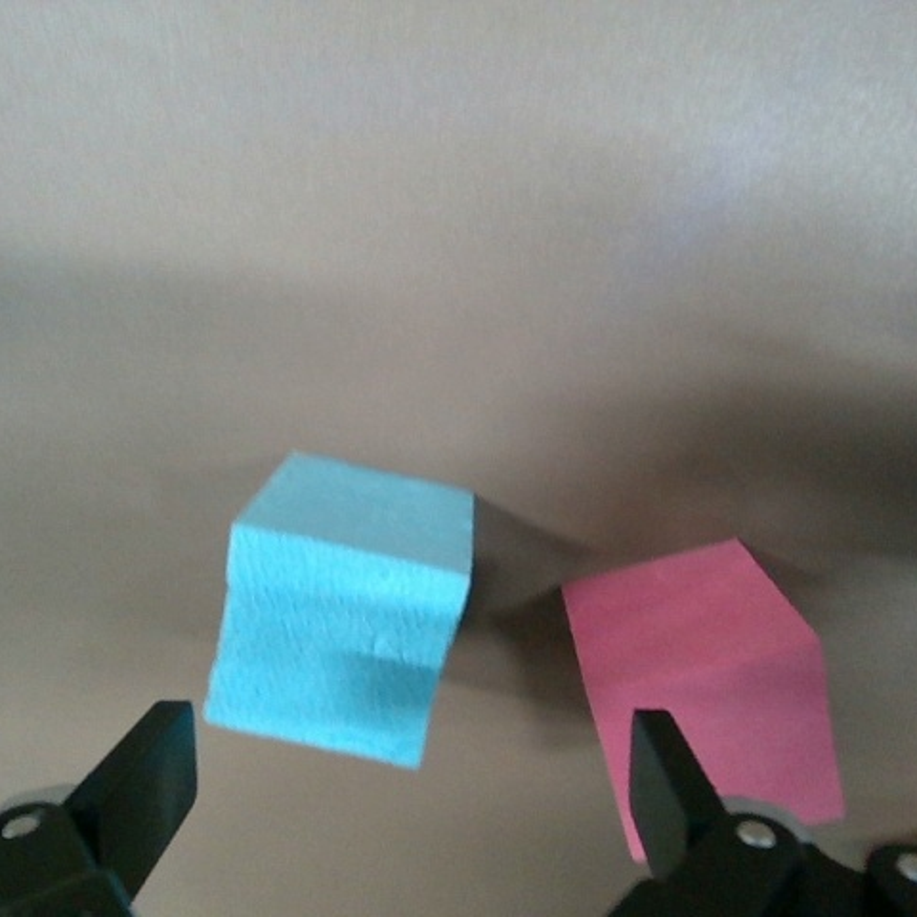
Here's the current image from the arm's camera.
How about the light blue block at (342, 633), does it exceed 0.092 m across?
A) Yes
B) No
B) No
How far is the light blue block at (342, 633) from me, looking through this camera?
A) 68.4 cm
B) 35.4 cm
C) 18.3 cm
C) 18.3 cm
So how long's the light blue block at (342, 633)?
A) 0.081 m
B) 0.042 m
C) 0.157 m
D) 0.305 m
A) 0.081 m
